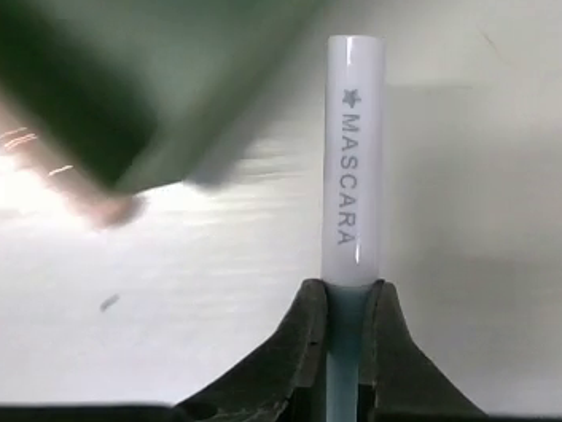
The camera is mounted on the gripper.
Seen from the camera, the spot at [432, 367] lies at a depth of 91 mm.
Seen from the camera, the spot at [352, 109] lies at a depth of 128 mm.
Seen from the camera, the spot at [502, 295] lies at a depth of 197 mm.
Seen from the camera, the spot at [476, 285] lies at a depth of 198 mm.
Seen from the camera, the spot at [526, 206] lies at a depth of 195 mm.
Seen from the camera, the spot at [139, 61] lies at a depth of 202 mm.
